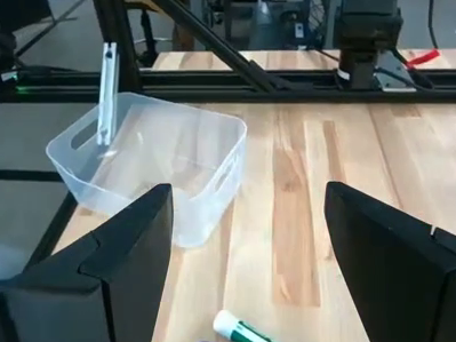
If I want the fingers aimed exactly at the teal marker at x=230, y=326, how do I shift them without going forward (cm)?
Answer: Left by 0.4 cm, down by 19.4 cm
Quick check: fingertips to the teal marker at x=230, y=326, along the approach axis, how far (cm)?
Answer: 13.4 cm
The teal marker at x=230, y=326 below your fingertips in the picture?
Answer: Yes
